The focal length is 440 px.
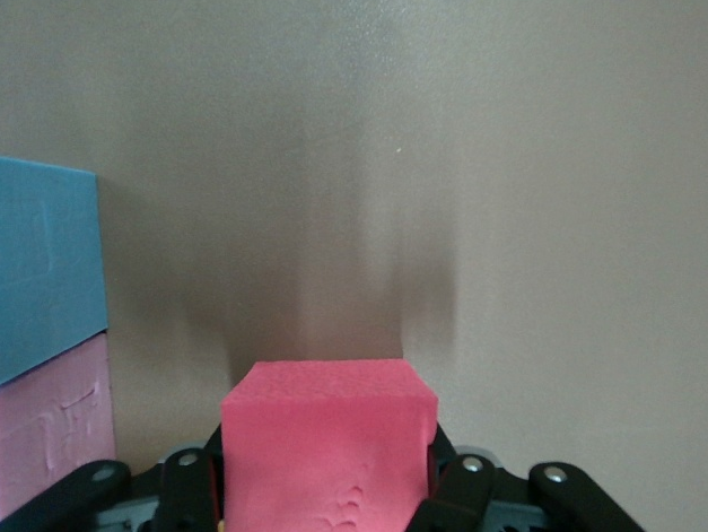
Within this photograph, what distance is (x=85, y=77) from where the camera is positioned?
0.16m

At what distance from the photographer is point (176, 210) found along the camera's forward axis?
0.17 metres

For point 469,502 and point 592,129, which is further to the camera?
point 592,129

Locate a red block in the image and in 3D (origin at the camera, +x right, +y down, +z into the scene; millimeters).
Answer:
[326,441], at (-8, 50, 124)

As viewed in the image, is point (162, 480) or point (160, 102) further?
point (160, 102)

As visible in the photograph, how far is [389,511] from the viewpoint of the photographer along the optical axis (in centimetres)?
12.6

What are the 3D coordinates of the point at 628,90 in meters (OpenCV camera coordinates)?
(0.110, -0.070, 0.172)

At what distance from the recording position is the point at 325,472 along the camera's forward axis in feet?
0.41

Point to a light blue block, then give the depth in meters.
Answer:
[46,266], 0.134 meters

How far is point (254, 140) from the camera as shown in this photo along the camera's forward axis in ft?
0.54

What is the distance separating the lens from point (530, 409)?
0.18 meters

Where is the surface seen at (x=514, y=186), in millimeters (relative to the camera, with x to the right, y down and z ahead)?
(64, -31, 173)

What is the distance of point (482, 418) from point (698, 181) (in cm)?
13.3

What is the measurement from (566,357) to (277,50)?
169 millimetres

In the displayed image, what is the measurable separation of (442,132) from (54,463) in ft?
0.58

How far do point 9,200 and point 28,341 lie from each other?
1.56 inches

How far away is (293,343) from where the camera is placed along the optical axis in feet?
0.57

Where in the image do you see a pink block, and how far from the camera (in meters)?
(52,424), 0.138 meters

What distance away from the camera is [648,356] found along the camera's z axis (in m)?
0.19

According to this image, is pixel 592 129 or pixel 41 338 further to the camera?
pixel 592 129
